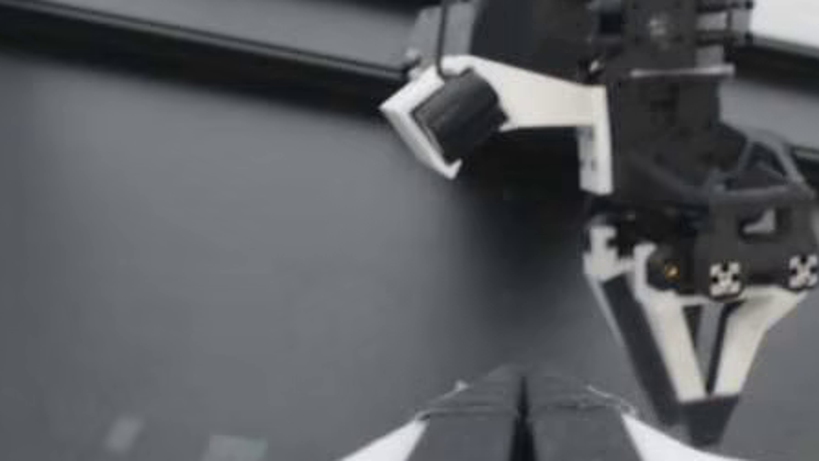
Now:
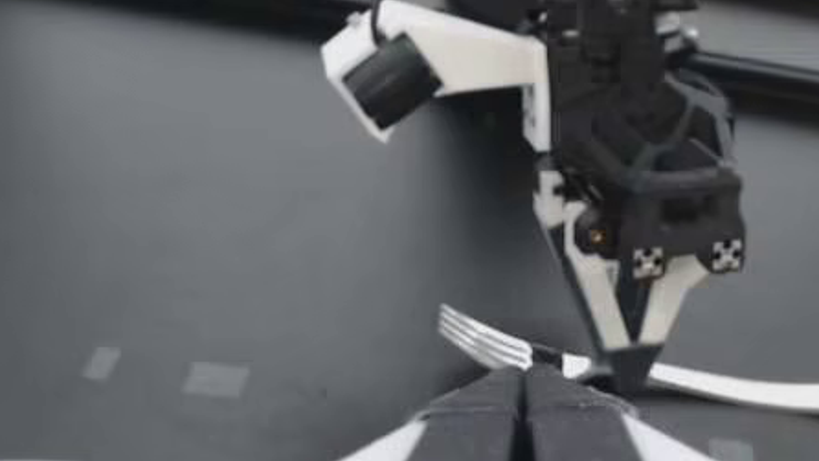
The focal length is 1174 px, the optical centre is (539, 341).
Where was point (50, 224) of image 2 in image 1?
[76, 295]
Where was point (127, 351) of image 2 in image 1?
[148, 424]
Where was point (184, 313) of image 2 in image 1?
[204, 386]
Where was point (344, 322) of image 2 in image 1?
[360, 398]
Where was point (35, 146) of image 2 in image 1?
[64, 215]
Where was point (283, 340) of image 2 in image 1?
[301, 415]
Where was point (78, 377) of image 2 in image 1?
[99, 449]
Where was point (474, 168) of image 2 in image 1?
[491, 243]
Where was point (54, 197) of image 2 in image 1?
[80, 267]
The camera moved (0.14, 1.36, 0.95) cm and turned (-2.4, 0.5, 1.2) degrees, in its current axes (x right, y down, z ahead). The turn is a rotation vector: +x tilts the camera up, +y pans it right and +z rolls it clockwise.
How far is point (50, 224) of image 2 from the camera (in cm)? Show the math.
In image 1: (76, 295)
Lens distortion: small
With the camera's turn undone = (76, 295) rotated by (2.4, -0.5, -1.2) degrees = (62, 255)
Shift in y = 255 − 224 = 31 px
Pixels from centre = 255 − 341 = -86 px
Depth = (focal length × move down − pixels from centre × move ahead) ÷ shift = (1174 × 1.36 − (-86) × 0.95) ÷ 31 = (1596.64 − (-81.7)) ÷ 31 = 1678.34 ÷ 31 = 54.1 cm
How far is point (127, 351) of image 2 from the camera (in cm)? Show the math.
In image 1: (148, 424)
Lens distortion: small
With the camera's turn undone = (148, 424) rotated by (2.4, -0.5, -1.2) degrees = (139, 383)
Shift in y = 383 − 351 = 32 px
Pixels from centre = 383 − 341 = 42 px
Depth = (focal length × move down − pixels from centre × move ahead) ÷ shift = (1174 × 1.36 − 42 × 0.95) ÷ 32 = (1596.64 − 39.9) ÷ 32 = 1556.74 ÷ 32 = 48.6 cm
